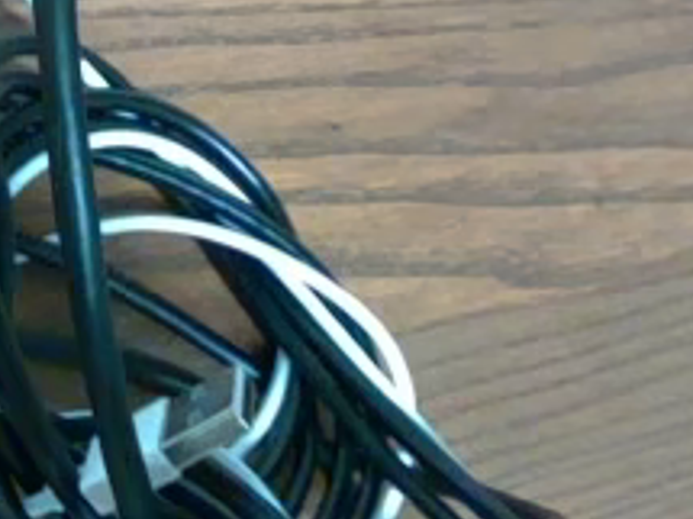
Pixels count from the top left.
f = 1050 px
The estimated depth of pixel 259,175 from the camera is 8.6 in.
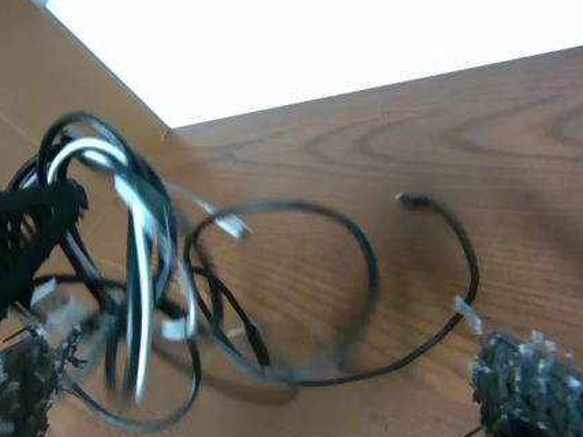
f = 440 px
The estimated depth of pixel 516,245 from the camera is 13.8 in.
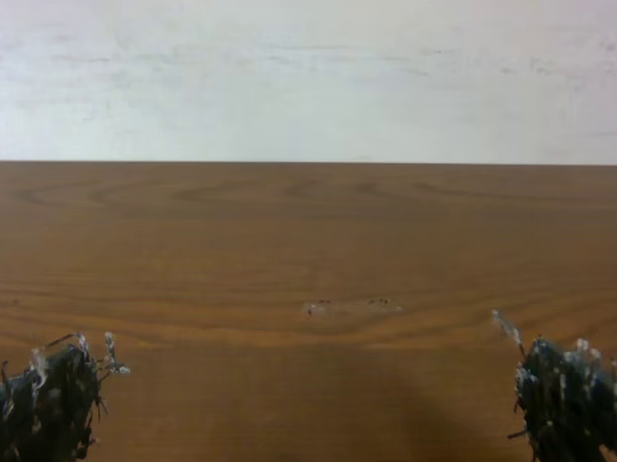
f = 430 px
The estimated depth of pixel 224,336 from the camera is 13.0 in.
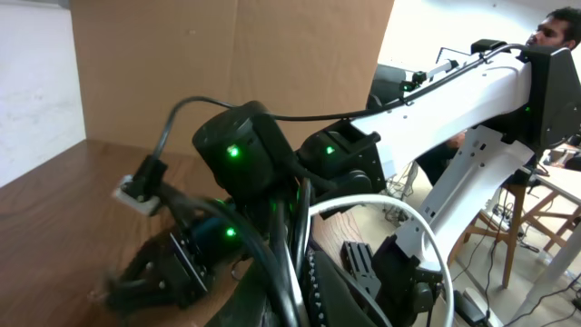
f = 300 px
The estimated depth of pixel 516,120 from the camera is 13.1 in.
